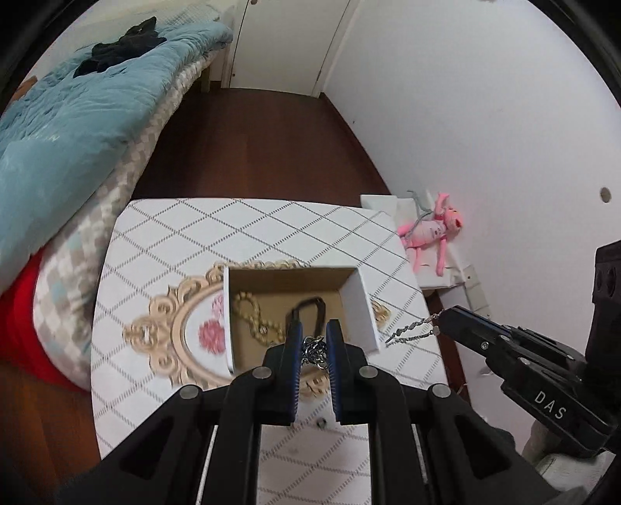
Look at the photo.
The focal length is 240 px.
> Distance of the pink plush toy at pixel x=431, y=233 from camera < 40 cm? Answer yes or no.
no
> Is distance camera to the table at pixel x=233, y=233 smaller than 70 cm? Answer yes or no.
yes
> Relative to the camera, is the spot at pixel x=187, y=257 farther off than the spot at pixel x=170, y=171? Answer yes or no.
no
